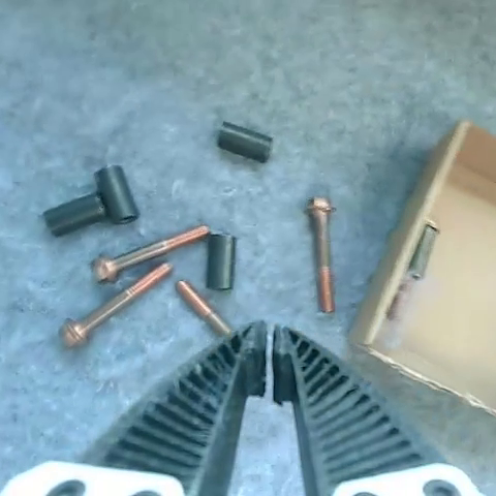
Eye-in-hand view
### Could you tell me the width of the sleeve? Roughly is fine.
roughly 2 cm

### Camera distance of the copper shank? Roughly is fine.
Its depth is about 31 cm.

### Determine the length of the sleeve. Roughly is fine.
4 cm end to end.

